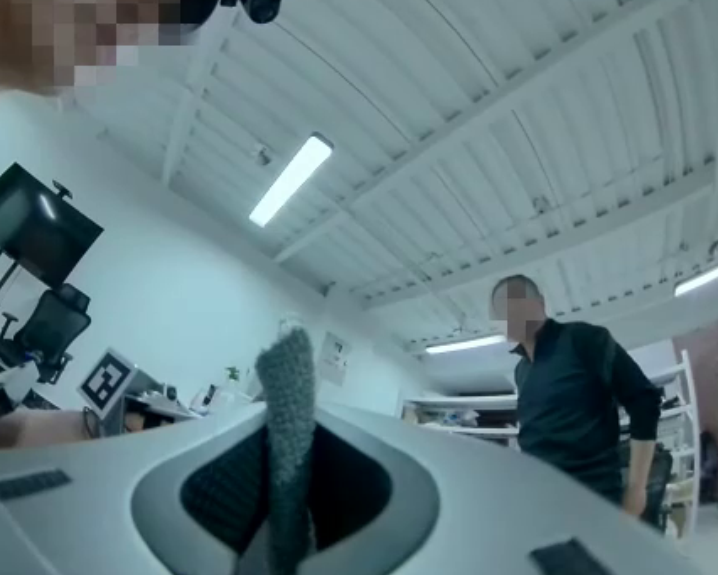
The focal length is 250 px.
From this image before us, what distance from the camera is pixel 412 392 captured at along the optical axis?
4.442 metres

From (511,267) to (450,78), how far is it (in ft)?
5.999

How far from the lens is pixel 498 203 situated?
2.128 meters

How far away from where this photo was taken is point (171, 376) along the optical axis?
1923mm

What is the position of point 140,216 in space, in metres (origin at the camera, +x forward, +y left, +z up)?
(1.969, 2.260, 0.740)

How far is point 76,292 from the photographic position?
1369 mm

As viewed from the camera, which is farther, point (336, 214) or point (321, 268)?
point (321, 268)

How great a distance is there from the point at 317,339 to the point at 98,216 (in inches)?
114.99

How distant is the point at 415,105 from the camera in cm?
158.5

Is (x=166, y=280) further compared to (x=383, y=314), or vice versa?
(x=383, y=314)

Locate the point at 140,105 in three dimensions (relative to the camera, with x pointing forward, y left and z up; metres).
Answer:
(1.530, 2.048, 1.824)

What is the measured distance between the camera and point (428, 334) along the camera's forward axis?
437.1cm

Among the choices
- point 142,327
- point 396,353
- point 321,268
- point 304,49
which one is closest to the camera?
point 304,49

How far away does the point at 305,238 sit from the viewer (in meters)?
2.707

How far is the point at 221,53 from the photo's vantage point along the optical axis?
4.146 feet

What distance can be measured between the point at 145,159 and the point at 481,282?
428.0 centimetres

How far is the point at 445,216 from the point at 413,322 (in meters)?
2.129

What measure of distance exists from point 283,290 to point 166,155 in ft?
6.913

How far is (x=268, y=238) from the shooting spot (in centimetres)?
302.3

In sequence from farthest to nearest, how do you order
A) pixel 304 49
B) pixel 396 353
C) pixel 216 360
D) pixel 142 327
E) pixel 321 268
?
pixel 396 353 → pixel 321 268 → pixel 216 360 → pixel 142 327 → pixel 304 49

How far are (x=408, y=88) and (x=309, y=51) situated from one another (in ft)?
2.389

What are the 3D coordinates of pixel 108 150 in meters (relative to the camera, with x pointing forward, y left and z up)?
(1.730, 2.740, 1.560)

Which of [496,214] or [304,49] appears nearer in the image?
[304,49]
